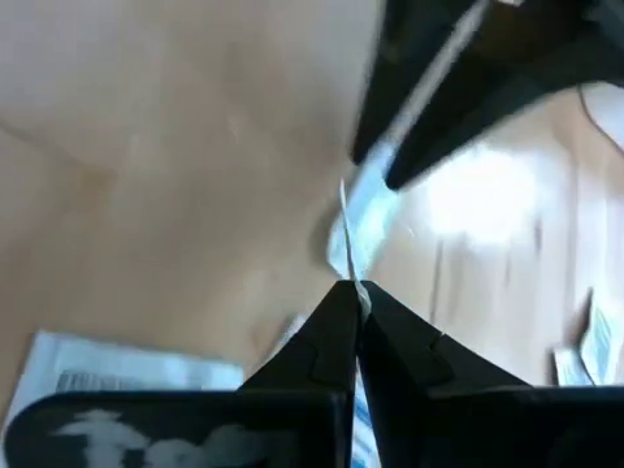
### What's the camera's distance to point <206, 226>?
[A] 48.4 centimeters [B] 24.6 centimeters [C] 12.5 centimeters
[C] 12.5 centimeters

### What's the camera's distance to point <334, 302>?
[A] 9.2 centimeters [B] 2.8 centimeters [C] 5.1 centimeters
[A] 9.2 centimeters

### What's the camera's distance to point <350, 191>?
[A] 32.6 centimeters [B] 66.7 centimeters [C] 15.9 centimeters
[C] 15.9 centimeters

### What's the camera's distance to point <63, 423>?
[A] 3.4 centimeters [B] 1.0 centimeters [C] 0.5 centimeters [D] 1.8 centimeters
[A] 3.4 centimeters

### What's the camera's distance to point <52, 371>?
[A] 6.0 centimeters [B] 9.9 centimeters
[B] 9.9 centimeters

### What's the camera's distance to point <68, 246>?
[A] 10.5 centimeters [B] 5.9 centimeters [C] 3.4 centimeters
[A] 10.5 centimeters

